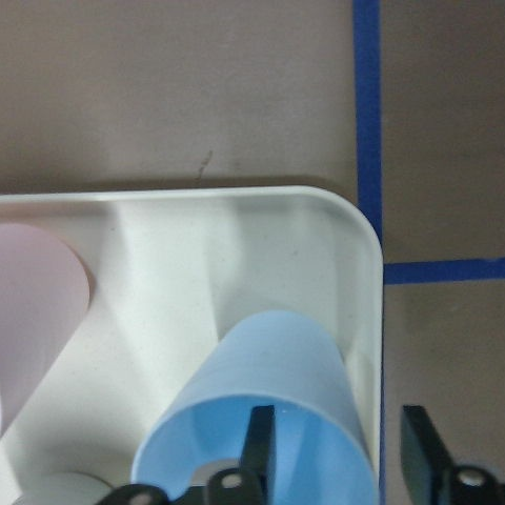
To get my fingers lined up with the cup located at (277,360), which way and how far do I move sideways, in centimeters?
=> 2.2 centimeters to the left
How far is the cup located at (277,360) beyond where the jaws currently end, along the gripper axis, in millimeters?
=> 13 millimeters
